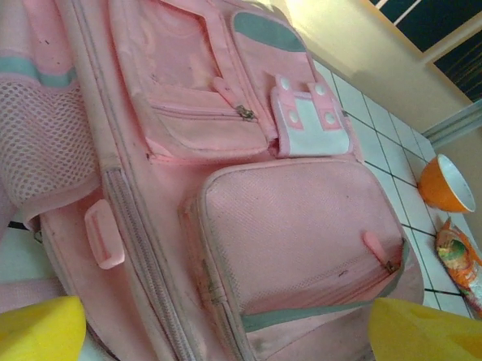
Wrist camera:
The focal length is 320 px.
Required end-effector translation to the bag at pixel (178,150)? -> 3.0cm to the left, 0.6cm up, 13.1cm forward
